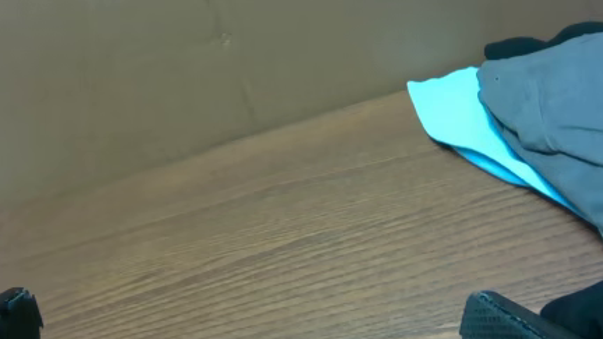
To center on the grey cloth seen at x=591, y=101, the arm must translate right.
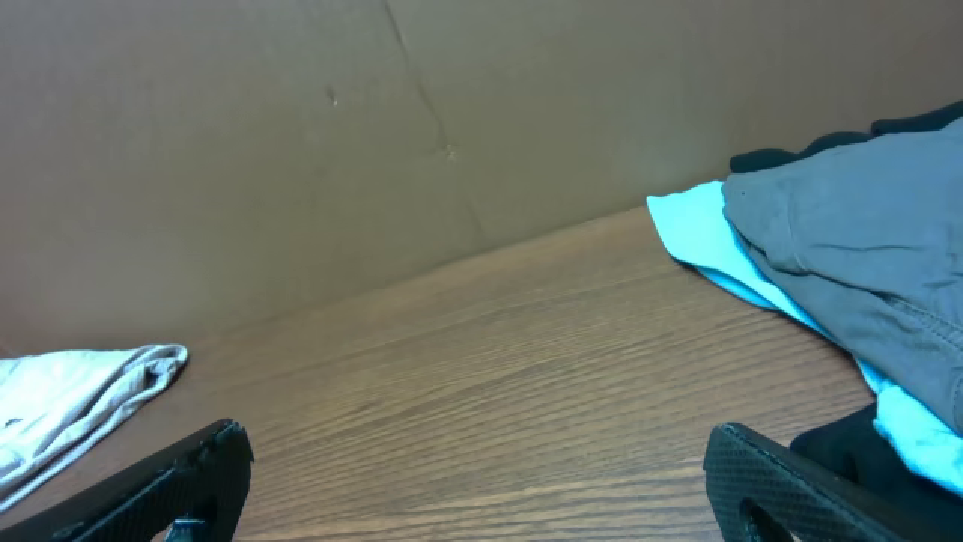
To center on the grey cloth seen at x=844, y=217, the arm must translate right.
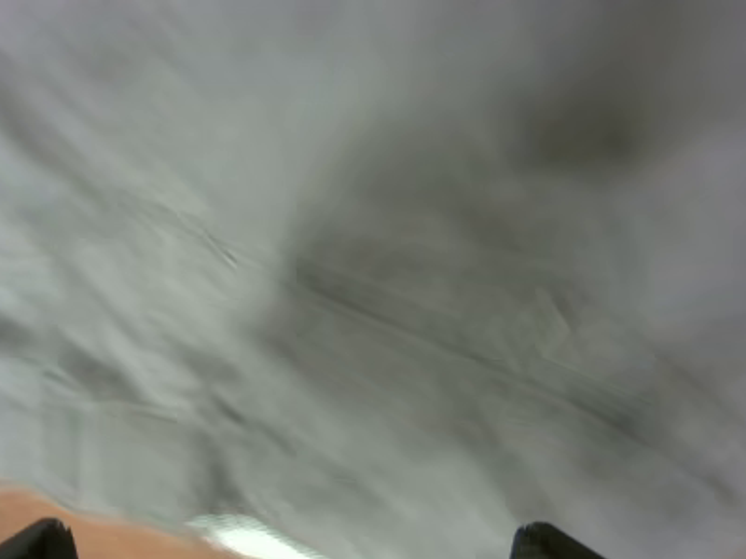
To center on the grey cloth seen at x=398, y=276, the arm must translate right.
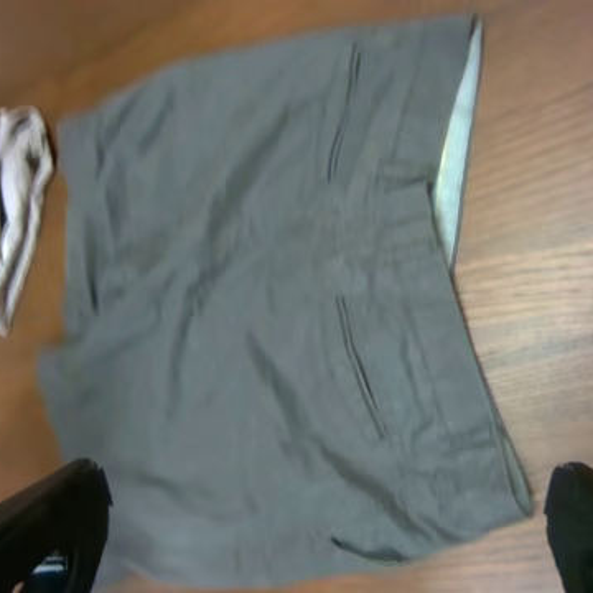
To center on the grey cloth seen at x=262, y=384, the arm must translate left.
